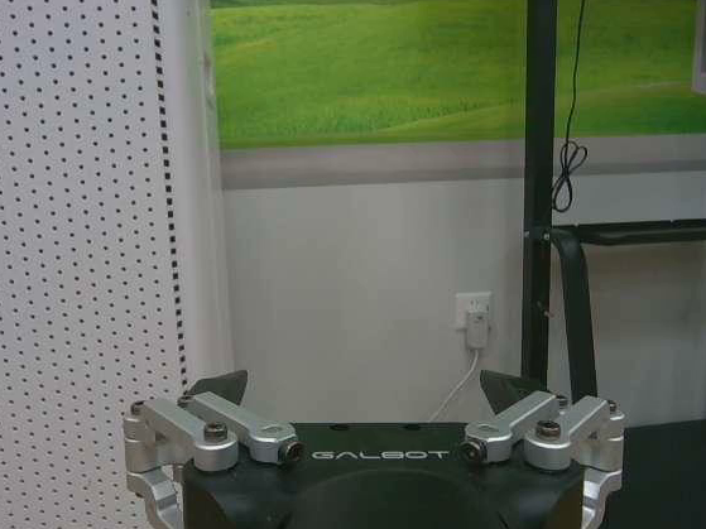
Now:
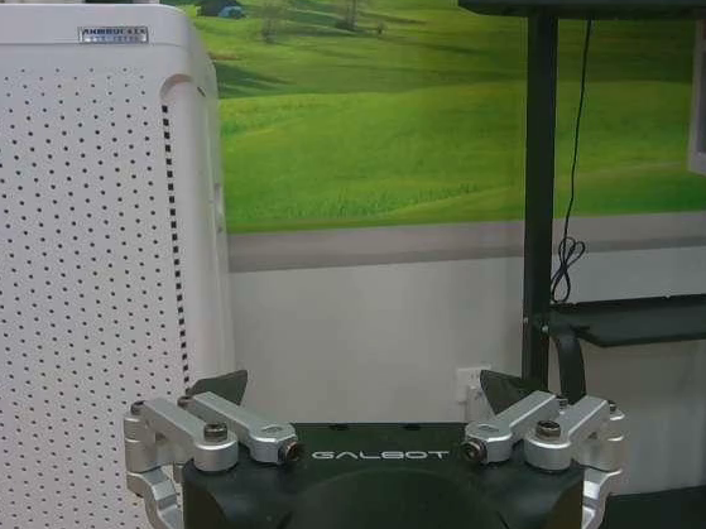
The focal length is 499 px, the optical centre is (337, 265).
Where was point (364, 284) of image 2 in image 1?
[361, 204]
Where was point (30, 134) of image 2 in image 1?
out of view
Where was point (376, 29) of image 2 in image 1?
out of view
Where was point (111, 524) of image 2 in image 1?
[92, 382]
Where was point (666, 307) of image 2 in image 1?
[670, 224]
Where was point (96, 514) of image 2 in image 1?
[76, 371]
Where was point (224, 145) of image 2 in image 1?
[216, 56]
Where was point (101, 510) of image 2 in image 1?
[81, 367]
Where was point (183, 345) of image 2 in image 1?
[168, 189]
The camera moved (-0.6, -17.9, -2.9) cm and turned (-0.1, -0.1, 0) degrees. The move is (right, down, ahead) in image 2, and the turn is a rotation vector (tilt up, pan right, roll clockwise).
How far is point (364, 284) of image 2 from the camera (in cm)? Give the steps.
Same point in image 1: (361, 204)
Lens distortion: small
Without the rotation = (361, 204) rotated by (0.1, 0.1, 0) degrees = (362, 203)
Shift in y = 203 − 284 = -81 px
Pixels from centre = 203 − 265 = -62 px
Depth = (focal length × move down − pixels from centre × move ahead) / shift = (499 × (-17.9) − (-62) × (-2.9)) / (-81) = (-8932.1 − 179.8) / (-81) = -9111.9 / (-81) = 112.5 cm
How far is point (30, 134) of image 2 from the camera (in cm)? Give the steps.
Same point in image 1: out of view, so can't triangulate
Depth ≈ 52.4 cm
